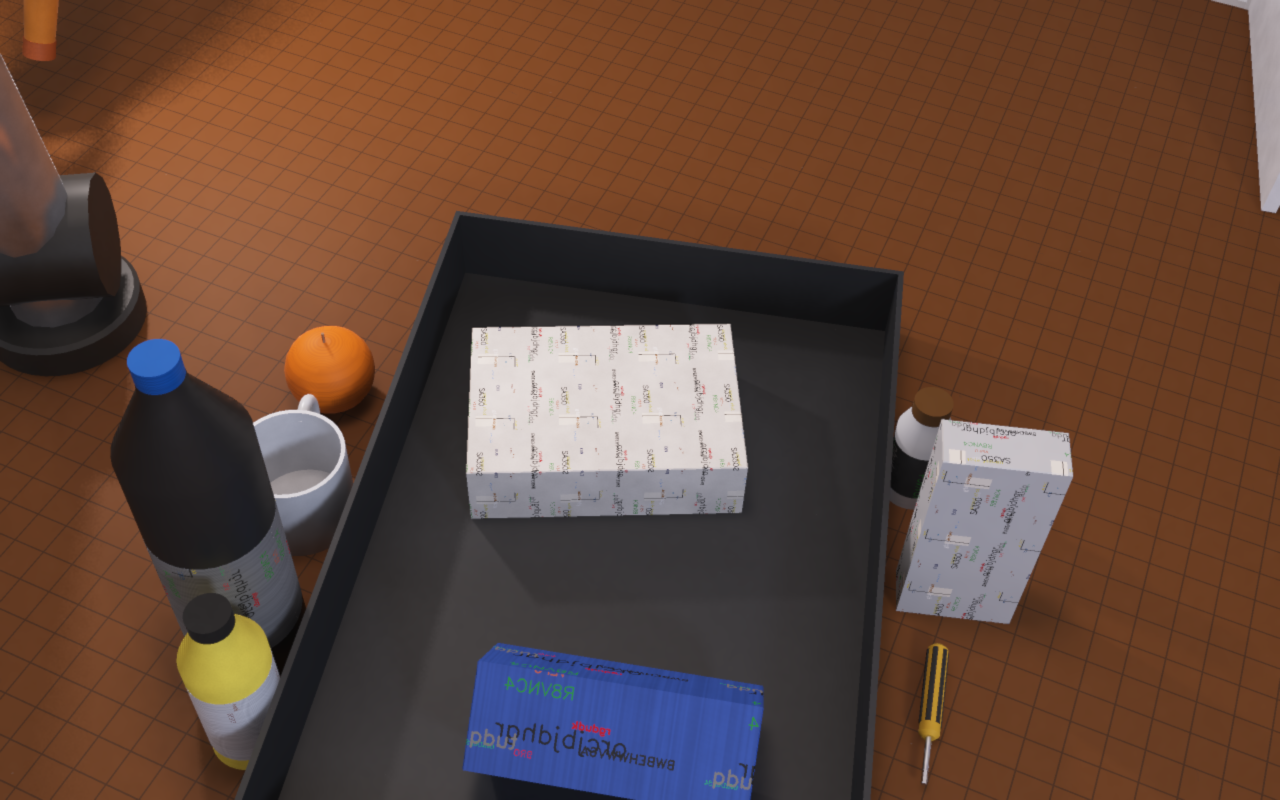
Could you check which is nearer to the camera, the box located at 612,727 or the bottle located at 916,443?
The box
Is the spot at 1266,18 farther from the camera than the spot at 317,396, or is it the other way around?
The spot at 1266,18
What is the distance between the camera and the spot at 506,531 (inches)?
44.0 inches
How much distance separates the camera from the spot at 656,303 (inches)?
50.7 inches
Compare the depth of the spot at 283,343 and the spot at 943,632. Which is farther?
The spot at 283,343
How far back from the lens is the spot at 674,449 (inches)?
43.3 inches
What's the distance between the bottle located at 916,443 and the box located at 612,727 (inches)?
13.4 inches
